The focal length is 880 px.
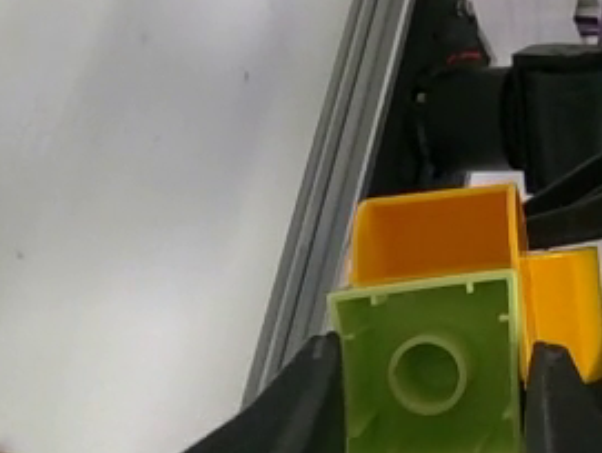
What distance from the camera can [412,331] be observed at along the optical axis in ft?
0.48

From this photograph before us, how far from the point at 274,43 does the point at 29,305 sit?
0.583ft

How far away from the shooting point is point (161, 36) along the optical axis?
364 millimetres

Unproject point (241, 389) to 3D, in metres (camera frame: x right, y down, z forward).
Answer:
(-0.026, 0.075, 0.409)

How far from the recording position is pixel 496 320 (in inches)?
5.67

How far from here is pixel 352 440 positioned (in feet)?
0.47

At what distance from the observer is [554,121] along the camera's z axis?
1.454ft

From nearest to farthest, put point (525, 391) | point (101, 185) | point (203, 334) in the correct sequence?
point (525, 391)
point (101, 185)
point (203, 334)

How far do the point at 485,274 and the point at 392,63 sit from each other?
0.36m

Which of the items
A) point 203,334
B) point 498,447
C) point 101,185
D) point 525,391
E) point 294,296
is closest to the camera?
point 525,391

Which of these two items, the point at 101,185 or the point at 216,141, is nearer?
the point at 101,185

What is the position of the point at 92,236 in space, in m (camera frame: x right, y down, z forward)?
(-0.074, 0.004, 0.336)

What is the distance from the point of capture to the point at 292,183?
1.442 ft

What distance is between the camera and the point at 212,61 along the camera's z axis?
389 millimetres

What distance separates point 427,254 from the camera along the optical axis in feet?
0.55

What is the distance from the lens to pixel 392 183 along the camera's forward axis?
498 millimetres

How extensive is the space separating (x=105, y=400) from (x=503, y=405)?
0.23m

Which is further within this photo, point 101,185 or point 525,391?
point 101,185

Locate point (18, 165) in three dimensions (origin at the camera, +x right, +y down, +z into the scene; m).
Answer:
(-0.092, -0.020, 0.311)

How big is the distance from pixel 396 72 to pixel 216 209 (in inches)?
6.09

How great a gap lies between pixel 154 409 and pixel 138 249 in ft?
0.21

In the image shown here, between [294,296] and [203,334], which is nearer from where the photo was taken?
[203,334]

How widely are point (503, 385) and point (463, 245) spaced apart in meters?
0.03
